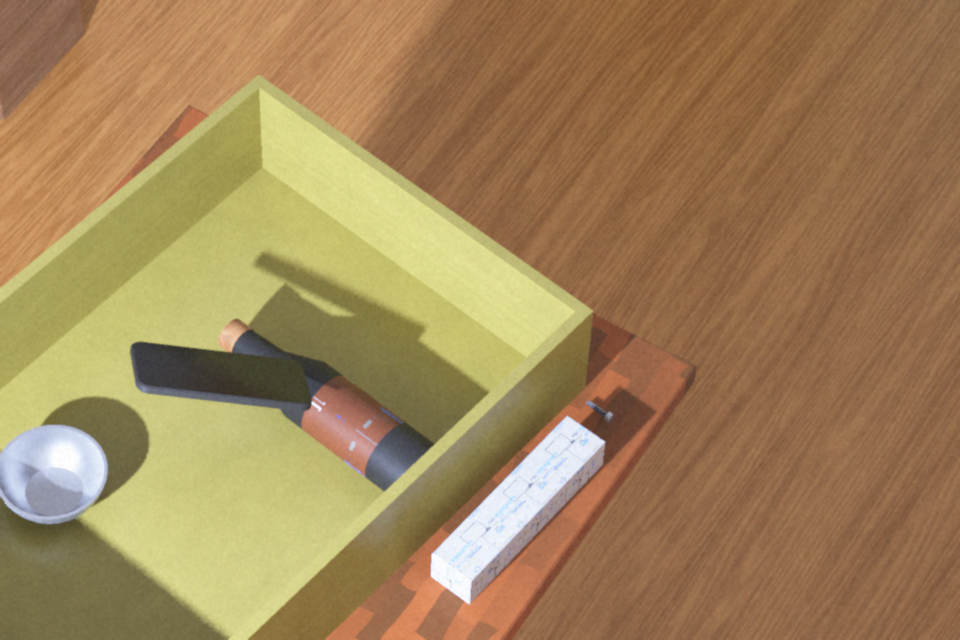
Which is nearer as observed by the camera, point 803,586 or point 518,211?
point 803,586

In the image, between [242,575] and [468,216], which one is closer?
[242,575]

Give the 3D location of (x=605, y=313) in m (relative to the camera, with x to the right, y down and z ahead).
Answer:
(0.159, -0.008, 3.847)

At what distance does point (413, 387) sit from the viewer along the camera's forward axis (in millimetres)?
2737

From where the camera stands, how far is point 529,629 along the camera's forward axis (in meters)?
3.576

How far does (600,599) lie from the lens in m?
3.603

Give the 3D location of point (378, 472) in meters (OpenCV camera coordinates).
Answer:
(-0.088, 0.132, 2.633)

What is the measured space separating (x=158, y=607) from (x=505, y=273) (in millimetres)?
424

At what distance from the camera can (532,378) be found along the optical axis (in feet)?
8.610

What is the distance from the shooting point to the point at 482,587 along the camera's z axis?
8.577ft

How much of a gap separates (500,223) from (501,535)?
4.441ft

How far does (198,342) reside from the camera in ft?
9.048

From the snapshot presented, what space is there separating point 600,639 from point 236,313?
0.953 meters

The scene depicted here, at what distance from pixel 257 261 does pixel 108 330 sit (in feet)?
0.509

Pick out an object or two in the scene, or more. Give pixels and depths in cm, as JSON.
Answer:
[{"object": "bowl", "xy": [52, 473], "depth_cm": 266.7}, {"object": "box", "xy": [517, 509], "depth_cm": 262.3}]

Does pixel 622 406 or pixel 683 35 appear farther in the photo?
pixel 683 35

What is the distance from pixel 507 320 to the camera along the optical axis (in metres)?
2.741

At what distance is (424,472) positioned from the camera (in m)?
2.548
